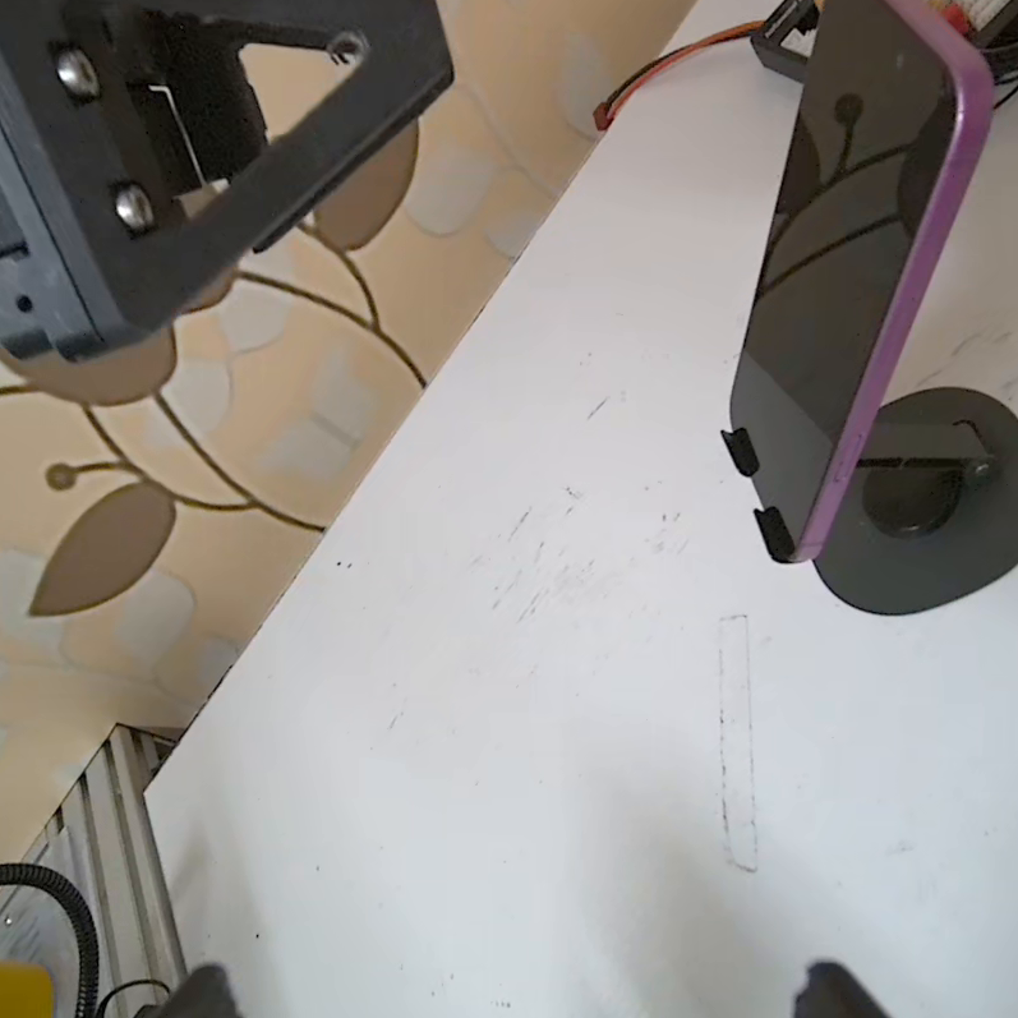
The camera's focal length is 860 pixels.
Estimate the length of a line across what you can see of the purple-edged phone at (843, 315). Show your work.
True span ≈ 14.8 cm
Edges: (782, 559), (922, 0)
Apparent span = √((922 - 782)² + (559 - 0)²) = 576 px
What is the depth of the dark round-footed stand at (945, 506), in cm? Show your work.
True span ≈ 8.2 cm
Edges: (898, 615), (992, 398)
Apparent span = √((992 - 898)² + (615 - 398)²) = 236 px
Distance = focal length · true span / apparent span = 860 · 8.2 / 236 = 29.9 cm
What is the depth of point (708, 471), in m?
0.383
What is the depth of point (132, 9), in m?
0.147
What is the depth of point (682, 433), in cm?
40.1
